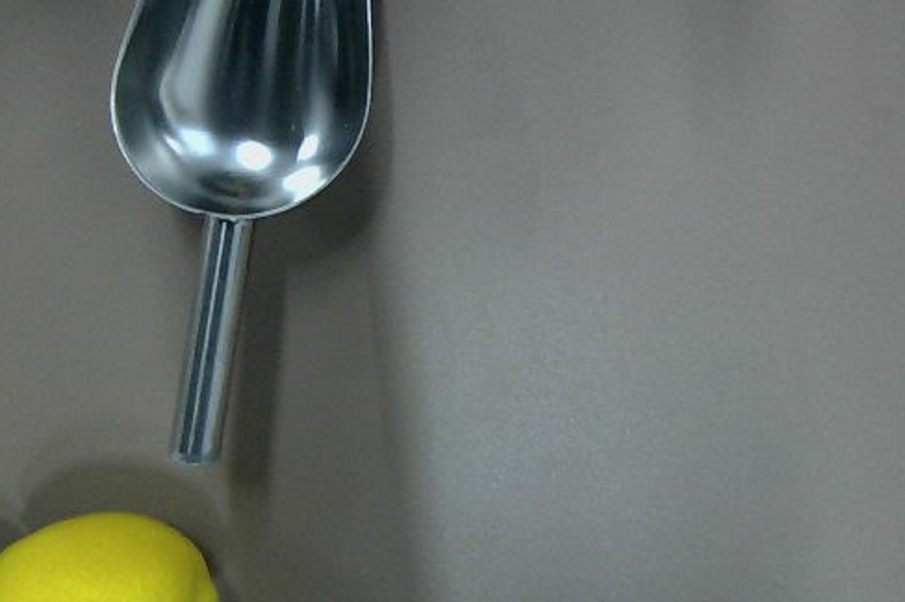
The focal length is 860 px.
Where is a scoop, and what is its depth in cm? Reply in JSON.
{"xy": [242, 84], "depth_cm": 33.2}
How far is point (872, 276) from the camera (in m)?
0.378
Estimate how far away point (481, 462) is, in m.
0.383
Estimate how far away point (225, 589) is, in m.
0.386
